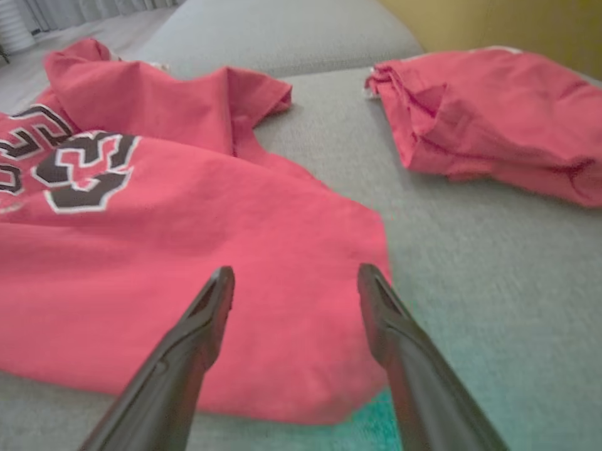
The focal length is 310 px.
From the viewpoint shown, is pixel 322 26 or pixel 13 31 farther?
pixel 13 31

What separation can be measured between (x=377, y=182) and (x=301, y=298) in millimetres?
98

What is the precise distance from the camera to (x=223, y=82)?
0.695 feet

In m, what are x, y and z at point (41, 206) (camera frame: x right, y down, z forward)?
(-0.147, -0.011, 0.169)

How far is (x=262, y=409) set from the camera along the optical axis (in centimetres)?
11.1

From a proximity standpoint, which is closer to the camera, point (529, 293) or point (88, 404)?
point (88, 404)

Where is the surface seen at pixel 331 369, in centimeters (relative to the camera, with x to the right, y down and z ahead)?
(1.2, 5.7, 11.8)

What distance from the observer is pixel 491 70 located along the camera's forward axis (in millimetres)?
232

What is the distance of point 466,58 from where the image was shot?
24.5 cm

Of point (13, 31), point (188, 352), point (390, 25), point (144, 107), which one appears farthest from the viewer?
point (13, 31)

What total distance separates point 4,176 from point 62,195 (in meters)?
0.081

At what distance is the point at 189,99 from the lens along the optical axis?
0.205m

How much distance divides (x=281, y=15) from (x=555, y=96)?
516 millimetres

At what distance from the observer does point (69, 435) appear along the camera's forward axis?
11.3cm

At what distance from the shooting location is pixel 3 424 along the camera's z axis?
116mm

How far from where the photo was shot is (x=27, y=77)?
1840 millimetres

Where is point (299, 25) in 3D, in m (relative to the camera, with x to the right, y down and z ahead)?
(-0.003, -0.343, 0.555)

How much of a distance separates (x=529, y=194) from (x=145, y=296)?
218 mm

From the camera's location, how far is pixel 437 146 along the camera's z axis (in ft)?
0.584

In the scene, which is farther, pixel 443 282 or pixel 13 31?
pixel 13 31

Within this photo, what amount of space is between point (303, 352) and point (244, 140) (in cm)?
15.3

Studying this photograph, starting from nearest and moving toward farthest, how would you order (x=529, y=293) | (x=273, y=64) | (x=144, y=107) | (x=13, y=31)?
(x=529, y=293) < (x=144, y=107) < (x=273, y=64) < (x=13, y=31)

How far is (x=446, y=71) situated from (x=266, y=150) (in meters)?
0.141
